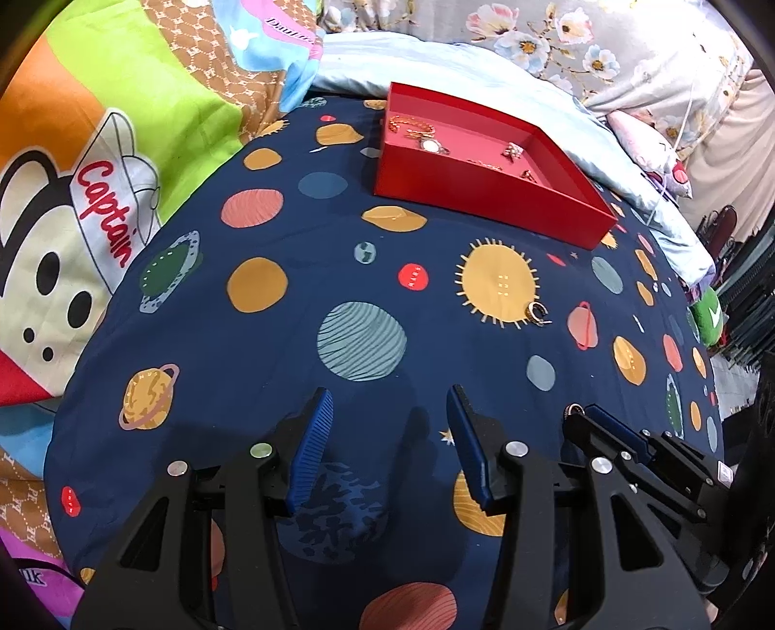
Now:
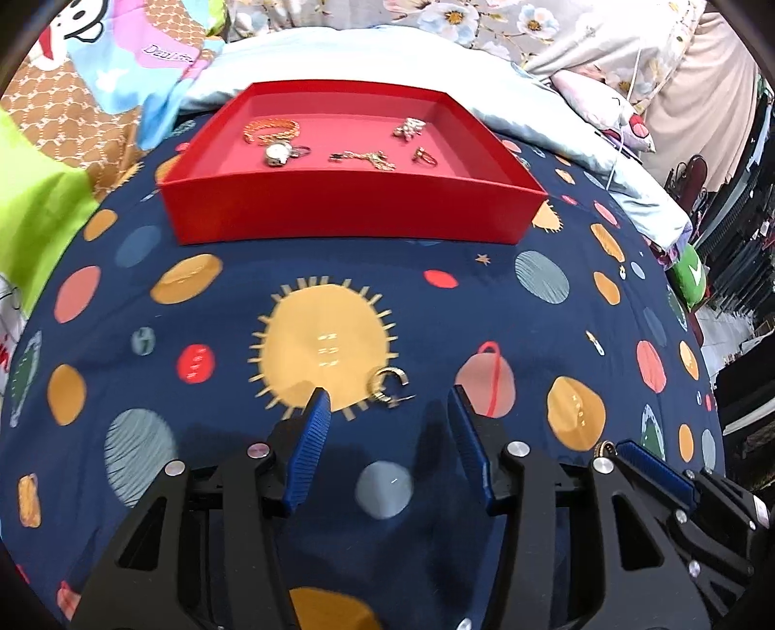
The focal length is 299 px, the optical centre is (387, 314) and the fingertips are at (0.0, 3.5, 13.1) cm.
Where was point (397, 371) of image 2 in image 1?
[541, 305]
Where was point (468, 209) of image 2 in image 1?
[571, 220]
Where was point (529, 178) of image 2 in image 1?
[604, 205]
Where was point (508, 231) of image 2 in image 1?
[588, 240]
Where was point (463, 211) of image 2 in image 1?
[568, 220]
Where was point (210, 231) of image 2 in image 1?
[401, 191]
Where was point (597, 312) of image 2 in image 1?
[639, 306]
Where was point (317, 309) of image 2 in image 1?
[498, 259]
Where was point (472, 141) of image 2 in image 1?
[560, 170]
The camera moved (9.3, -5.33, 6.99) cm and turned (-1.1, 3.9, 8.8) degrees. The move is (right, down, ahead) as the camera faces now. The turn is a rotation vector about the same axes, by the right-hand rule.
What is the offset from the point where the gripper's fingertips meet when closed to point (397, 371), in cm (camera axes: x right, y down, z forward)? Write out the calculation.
Match in image 1: (541, 305)
Lens distortion: too large to triangulate
Depth ≈ 13.9 cm
Right of the camera = (x - centre x) * depth / focal length = (397 - 387) * 13.9 / 299 = 0.5 cm
Down from the camera = (y - centre y) * depth / focal length = (371 - 314) * 13.9 / 299 = 2.6 cm
From the fingertips = (right, down, depth) - fingertips = (0.5, 2.6, 13.9) - (0.0, 3.5, 13.1) = (0.5, -0.9, 0.8) cm
If I closed now, would that point be between the fingertips? maybe
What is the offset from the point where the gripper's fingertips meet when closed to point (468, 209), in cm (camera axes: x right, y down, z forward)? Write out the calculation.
Match in image 1: (571, 220)
Lens distortion: too large to triangulate
Depth ≈ 17.2 cm
Right of the camera ≈ 5.0 cm
Down from the camera ≈ -6.5 cm
From the fingertips = (right, down, depth) - fingertips = (5.0, -6.5, 17.2) - (0.0, 3.5, 13.1) = (5.0, -10.0, 4.1) cm
If I closed now, would that point be between the fingertips? no
